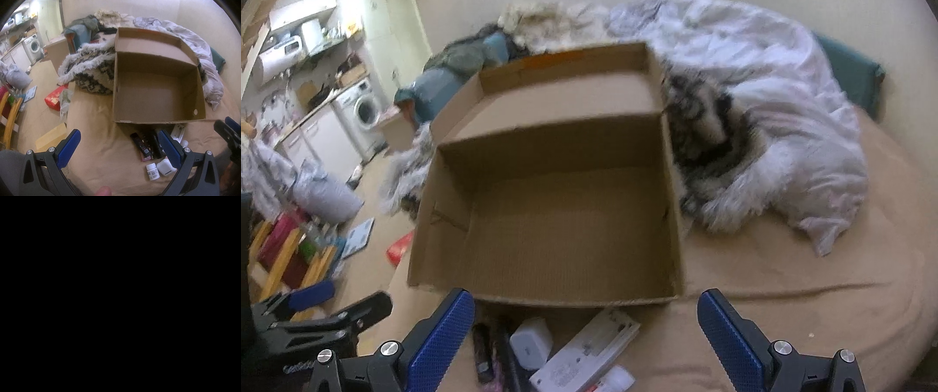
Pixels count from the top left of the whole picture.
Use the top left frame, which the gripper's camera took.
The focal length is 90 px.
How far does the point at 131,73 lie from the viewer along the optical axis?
0.323 meters

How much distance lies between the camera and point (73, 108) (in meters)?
0.305

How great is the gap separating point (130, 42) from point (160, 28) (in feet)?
3.082

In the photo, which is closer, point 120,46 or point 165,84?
point 120,46

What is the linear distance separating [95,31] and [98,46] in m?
0.675

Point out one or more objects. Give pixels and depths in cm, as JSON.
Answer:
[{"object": "red bag", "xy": [54, 98], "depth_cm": 77.0}, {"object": "fluffy patterned blanket", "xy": [90, 71], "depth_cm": 29.2}, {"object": "white earbud case", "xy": [165, 167], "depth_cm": 17.6}, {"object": "white pill bottle", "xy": [152, 171], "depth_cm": 17.5}]

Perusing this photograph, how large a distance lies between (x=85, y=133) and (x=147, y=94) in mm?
235

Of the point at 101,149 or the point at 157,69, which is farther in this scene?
the point at 157,69

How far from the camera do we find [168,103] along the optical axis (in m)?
0.299

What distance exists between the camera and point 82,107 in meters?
0.305

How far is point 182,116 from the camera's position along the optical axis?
11.26 inches

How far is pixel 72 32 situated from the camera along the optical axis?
1.113 feet

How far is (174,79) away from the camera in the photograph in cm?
31.9

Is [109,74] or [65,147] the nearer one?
[65,147]

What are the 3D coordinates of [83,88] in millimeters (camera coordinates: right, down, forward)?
(-137, -53, 329)

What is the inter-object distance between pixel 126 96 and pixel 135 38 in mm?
249

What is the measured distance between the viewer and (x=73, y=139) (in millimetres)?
86

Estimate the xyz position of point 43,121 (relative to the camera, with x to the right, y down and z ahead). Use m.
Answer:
(-0.813, 0.200, 0.726)
